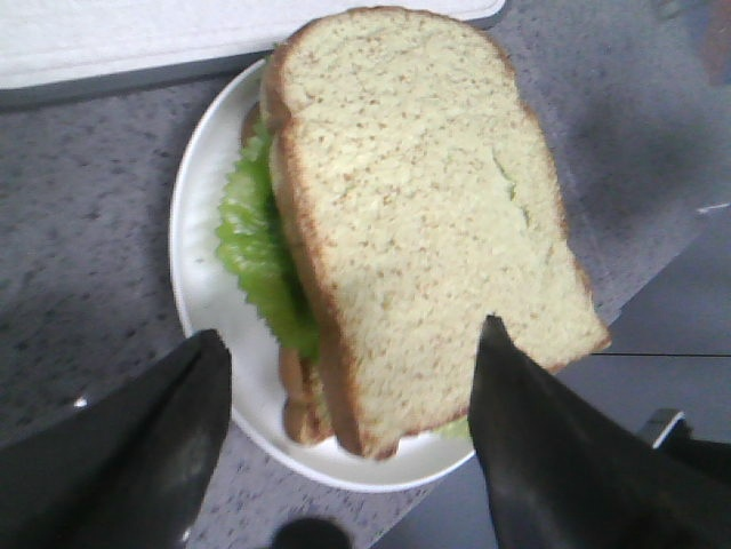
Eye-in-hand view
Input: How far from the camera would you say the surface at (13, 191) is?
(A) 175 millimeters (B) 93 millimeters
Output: A
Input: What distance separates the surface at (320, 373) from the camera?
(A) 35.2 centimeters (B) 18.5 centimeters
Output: B
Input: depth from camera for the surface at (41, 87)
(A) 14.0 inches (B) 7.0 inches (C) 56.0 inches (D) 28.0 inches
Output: B
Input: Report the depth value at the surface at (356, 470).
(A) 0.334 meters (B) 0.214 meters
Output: B
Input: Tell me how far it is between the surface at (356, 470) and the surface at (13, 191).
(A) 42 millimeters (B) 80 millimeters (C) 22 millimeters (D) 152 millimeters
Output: D
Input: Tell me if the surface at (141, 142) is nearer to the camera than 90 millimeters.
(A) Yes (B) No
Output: B
